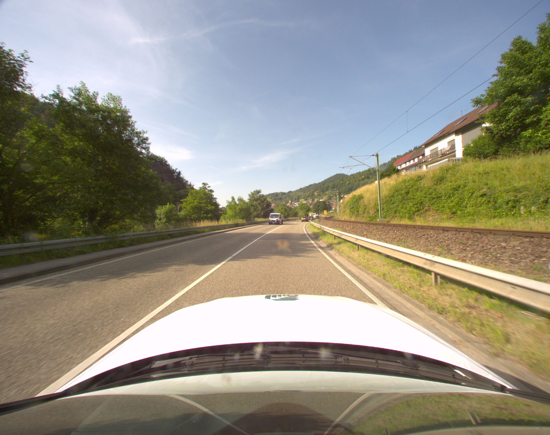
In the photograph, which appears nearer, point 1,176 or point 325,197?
point 1,176

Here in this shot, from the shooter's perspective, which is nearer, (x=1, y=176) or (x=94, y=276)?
(x=94, y=276)

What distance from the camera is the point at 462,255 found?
19.1 feet

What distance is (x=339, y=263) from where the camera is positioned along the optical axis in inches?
270

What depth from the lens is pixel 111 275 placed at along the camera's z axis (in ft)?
17.3

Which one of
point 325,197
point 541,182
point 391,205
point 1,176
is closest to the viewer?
point 1,176

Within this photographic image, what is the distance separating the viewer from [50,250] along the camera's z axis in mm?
7154

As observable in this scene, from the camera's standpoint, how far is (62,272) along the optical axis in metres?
5.50

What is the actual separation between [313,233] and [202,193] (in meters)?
40.7

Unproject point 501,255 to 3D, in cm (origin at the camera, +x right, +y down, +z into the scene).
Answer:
(553, 95, 510)

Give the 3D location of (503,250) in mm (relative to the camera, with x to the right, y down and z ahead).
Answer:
(5637, 858, 5164)

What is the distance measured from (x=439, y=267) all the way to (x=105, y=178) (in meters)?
15.8

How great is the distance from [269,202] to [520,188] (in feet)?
152

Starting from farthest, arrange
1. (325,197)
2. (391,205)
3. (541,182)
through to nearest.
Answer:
(325,197) > (391,205) > (541,182)

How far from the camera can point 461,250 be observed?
6.18m

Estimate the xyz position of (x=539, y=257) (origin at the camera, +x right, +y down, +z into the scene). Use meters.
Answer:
(5.63, 0.88, 4.44)

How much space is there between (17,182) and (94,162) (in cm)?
370

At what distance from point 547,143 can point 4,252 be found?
2979 centimetres

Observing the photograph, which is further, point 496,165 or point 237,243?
point 496,165

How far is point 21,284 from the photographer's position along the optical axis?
450 cm

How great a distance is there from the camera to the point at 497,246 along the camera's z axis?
544 centimetres

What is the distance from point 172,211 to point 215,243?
125ft

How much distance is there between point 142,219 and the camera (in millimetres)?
15629
